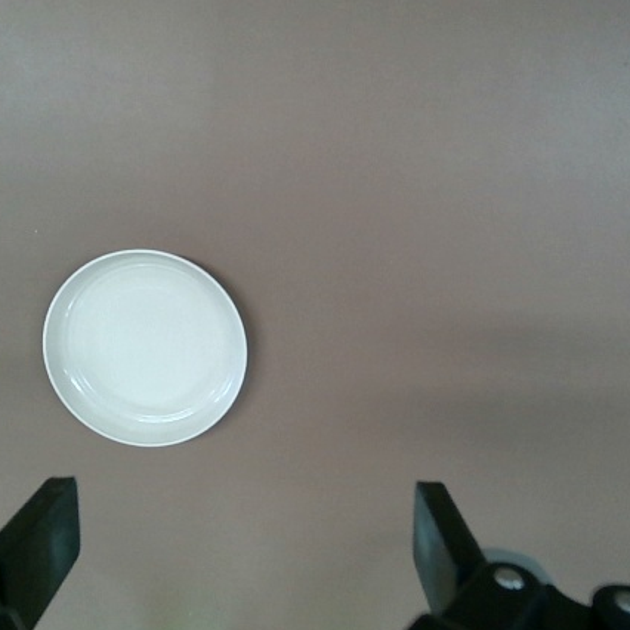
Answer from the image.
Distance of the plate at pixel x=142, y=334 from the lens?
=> 23 inches.
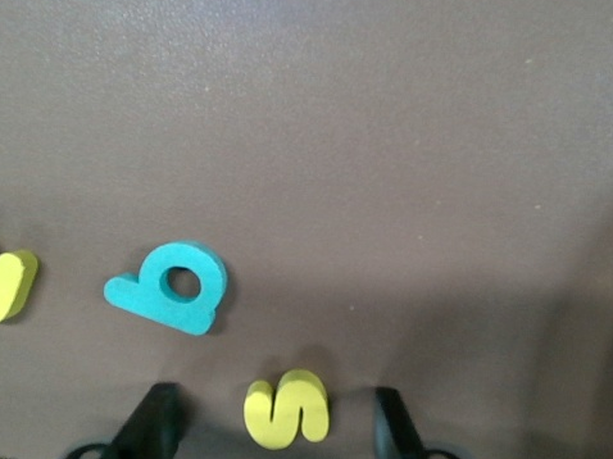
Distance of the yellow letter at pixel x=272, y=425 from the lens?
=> 6 inches.
